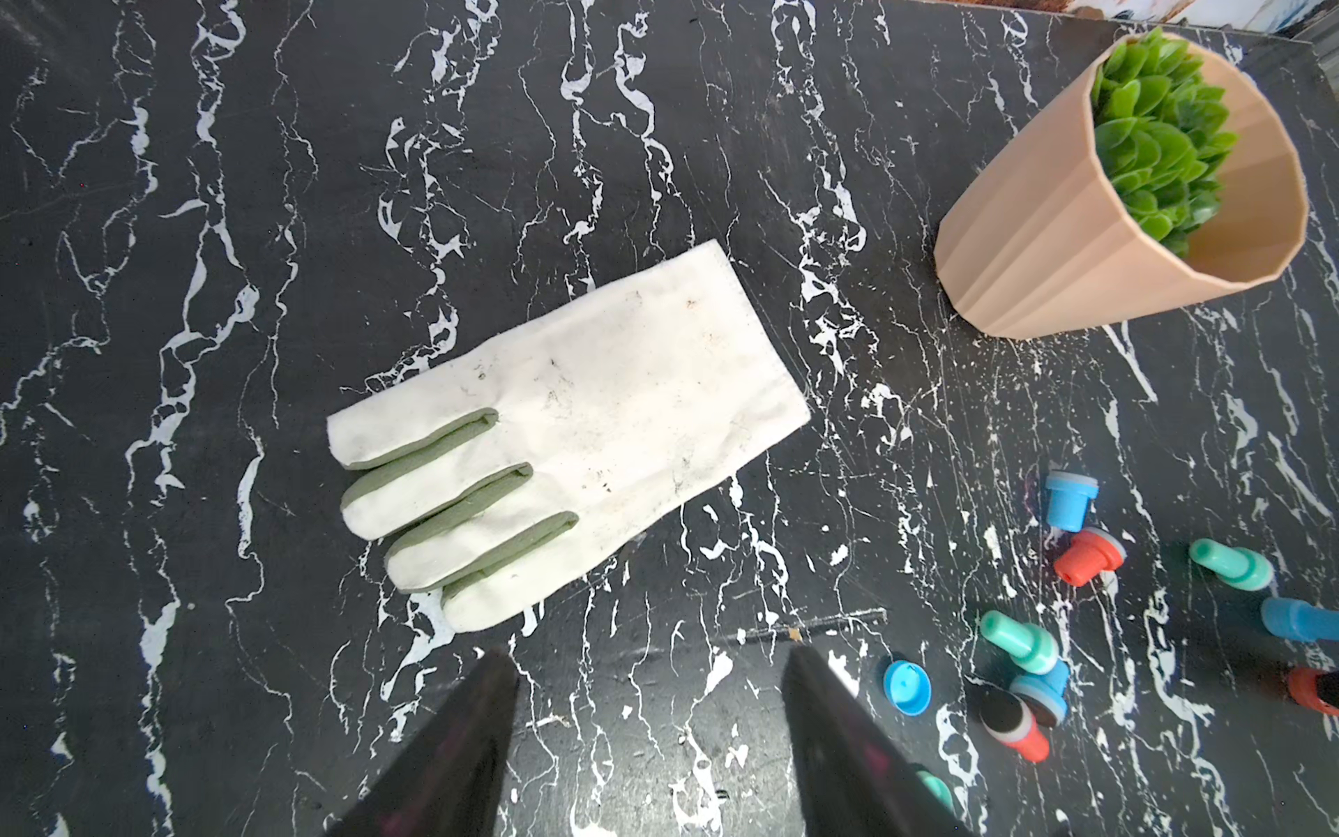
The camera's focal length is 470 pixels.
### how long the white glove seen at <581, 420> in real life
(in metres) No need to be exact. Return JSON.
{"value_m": 0.25}

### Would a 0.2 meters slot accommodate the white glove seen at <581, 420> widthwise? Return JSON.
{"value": true}

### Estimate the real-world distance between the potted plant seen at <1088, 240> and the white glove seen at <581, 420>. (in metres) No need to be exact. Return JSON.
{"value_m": 0.28}

